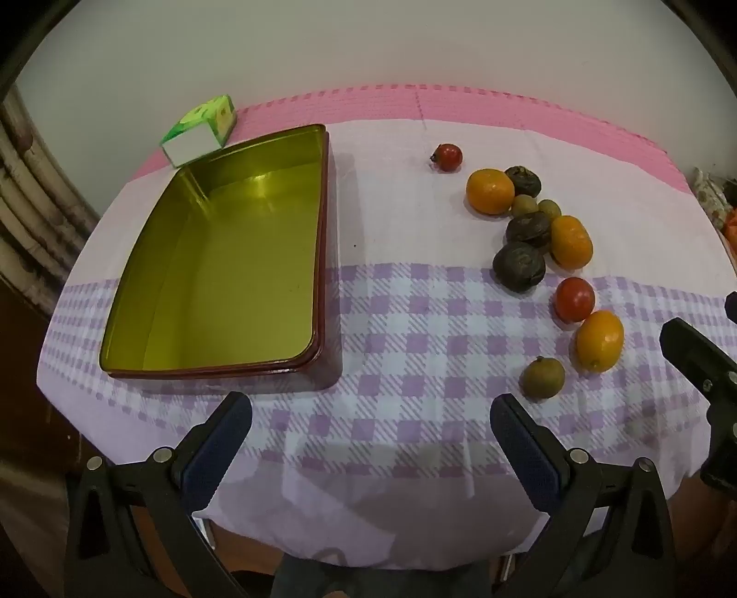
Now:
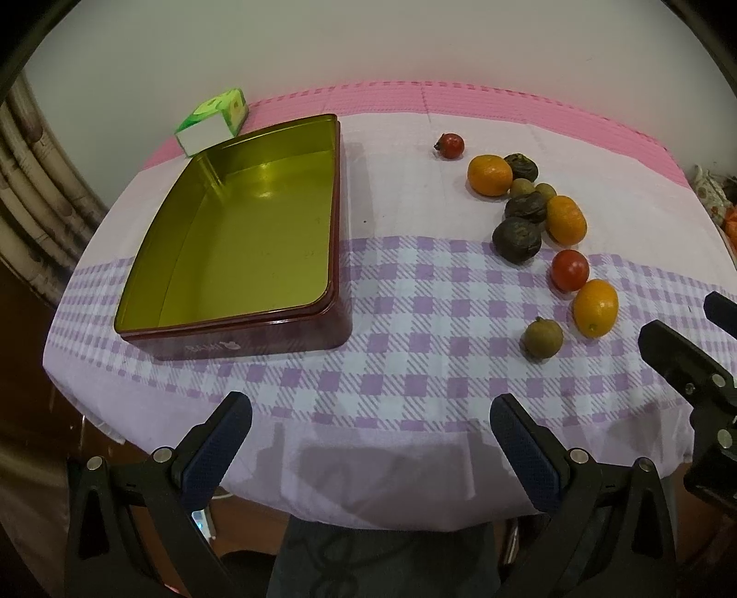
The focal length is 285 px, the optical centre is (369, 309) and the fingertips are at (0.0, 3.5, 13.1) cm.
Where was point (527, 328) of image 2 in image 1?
[527, 366]
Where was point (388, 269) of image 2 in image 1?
[379, 302]
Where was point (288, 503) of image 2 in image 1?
[281, 542]
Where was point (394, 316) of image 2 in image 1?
[386, 356]
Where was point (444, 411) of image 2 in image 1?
[438, 457]
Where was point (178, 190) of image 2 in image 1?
[161, 209]
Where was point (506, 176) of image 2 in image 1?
[508, 193]
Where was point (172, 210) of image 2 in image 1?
[157, 230]
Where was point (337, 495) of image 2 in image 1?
[329, 535]
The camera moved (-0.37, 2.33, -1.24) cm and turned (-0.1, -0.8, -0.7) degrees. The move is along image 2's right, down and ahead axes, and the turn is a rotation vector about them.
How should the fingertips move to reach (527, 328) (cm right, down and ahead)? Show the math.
Same point in image 1: (527, 366)
Lens distortion: too large to triangulate
Depth by eye ≈ 16.6 cm
Right of the camera ≈ 10.4 cm
Down from the camera ≈ 1.2 cm
From the fingertips = (right, down, depth) − fingertips = (10.4, 1.2, 16.6) − (0.0, 3.5, 13.1) = (10.4, -2.3, 3.5) cm
Between the fingers? no
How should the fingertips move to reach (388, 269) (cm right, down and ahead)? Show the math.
Same point in image 1: (379, 302)
Lens distortion: small
Without the rotation = (379, 302) rotated by (0.1, 0.8, 0.7) degrees = (383, 302)
Disparity in y = 302 − 269 = 33 px
Pixels from centre = 302 − 309 = -7 px
Depth = (focal length × move down − pixels from centre × move ahead) ÷ disparity = (285 × 2.33 − (-7) × (-1.24)) ÷ 33 = (664.05 − 8.68) ÷ 33 = 655.37 ÷ 33 = 19.9 cm
Right of the camera = (x − centre x) × depth ÷ focal length = (388 − 369) × 19.9 ÷ 285 = 1.3 cm
Down from the camera = (y − centre y) × depth ÷ focal length = (269 − 309) × 19.9 ÷ 285 = -2.8 cm
From the fingertips = (right, down, depth) − fingertips = (1.3, -2.8, 19.9) − (0.0, 3.5, 13.1) = (1.3, -6.3, 6.8) cm
Between the fingers? no
